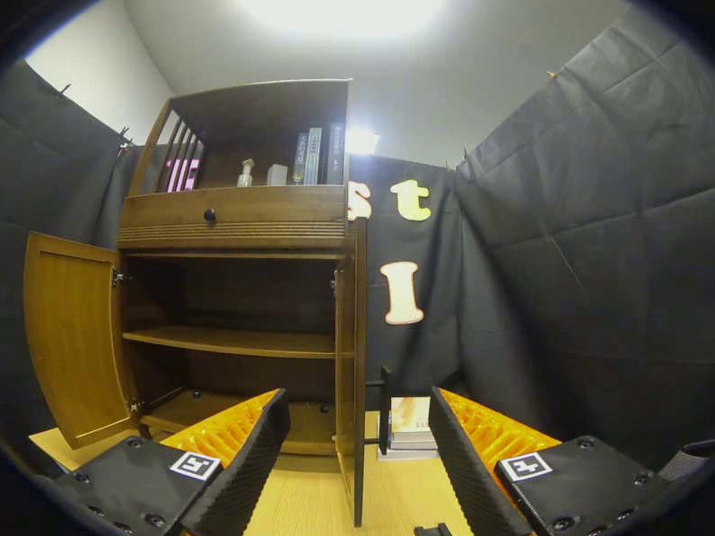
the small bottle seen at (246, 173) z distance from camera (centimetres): 83.3
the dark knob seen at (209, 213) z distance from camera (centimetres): 54.2
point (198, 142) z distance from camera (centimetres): 93.2
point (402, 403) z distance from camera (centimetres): 83.2
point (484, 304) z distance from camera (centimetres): 109.7
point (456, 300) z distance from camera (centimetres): 132.0
